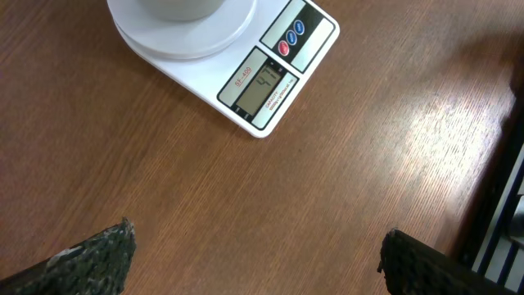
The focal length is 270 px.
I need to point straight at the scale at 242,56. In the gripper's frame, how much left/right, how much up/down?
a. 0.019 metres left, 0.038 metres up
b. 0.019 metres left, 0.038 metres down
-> a
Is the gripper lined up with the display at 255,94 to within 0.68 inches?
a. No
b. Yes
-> b
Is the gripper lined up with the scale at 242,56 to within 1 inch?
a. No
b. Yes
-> a
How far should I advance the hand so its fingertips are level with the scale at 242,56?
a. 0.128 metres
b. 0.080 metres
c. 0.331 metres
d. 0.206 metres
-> d
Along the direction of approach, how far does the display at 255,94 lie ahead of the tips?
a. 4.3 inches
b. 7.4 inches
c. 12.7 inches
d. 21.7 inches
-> b
